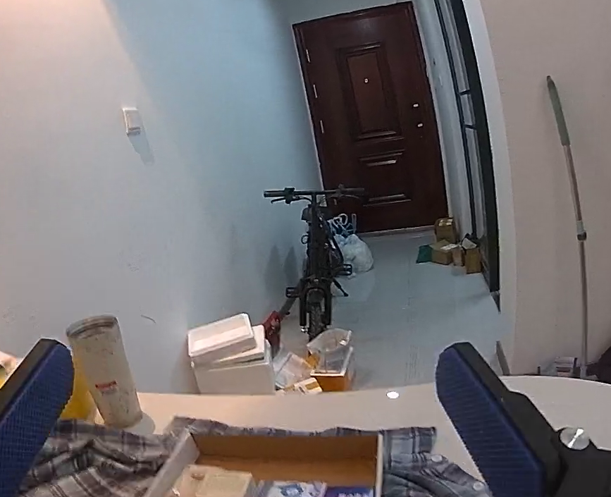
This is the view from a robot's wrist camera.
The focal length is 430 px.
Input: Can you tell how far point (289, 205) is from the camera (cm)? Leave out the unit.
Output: 320.2
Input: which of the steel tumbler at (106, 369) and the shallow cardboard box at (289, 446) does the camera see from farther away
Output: steel tumbler
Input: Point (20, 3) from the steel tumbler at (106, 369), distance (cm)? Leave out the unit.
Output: 102.6
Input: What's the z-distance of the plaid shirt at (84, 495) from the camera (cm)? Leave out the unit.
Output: 42.9
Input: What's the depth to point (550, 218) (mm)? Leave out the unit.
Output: 1372
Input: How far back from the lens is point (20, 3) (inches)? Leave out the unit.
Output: 33.8
